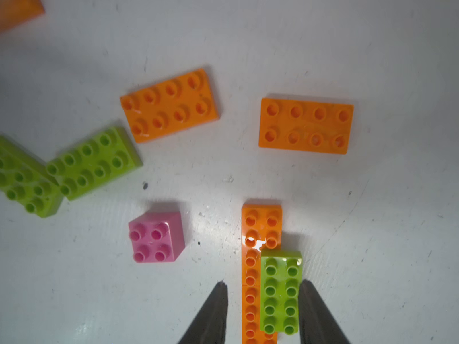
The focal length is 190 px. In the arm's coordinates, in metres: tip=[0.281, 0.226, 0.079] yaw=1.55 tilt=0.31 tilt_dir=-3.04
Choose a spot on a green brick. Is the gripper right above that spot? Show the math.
Green brick: at (280, 291)
Where the gripper would land: (252, 236)
Error right in the picture ≈ 0.023 m
Error up in the picture ≈ -0.039 m
Picture right, in the arm's axes = (cos(yaw), sin(yaw)) = (cos(1.55), sin(1.55)) = (0.021, 1.000)
Picture up, in the arm's axes = (-sin(yaw), cos(yaw)) = (-1.000, 0.021)
Move = error right × picture right + error up × picture up = 0.023 × (0.021, 1.000) + (-0.039) × (-1.000, 0.021) = (0.039, 0.022) m
Goal = tip + move = (0.281, 0.226) + (0.039, 0.022) = (0.320, 0.248) m
Distance to move = √(0.039² + 0.022²) = 0.045 m
Lined up (within 0.02 m)? 0.045 ≥ 0.02, so no
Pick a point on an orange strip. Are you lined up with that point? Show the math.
Orange strip: at (250, 267)
Where the gripper would land: (252, 236)
Error right in the picture ≈ -0.001 m
Error up in the picture ≈ -0.024 m
Picture right, in the arm's axes = (cos(yaw), sin(yaw)) = (cos(1.55), sin(1.55)) = (0.021, 1.000)
Picture up, in the arm's axes = (-sin(yaw), cos(yaw)) = (-1.000, 0.021)
Move = error right × picture right + error up × picture up = -0.001 × (0.021, 1.000) + (-0.024) × (-1.000, 0.021) = (0.024, -0.002) m
Goal = tip + move = (0.281, 0.226) + (0.024, -0.002) = (0.305, 0.224) m
Distance to move = √(0.024² + (-0.002)²) = 0.024 m
Lined up (within 0.02 m)? 0.024 ≥ 0.02, so no
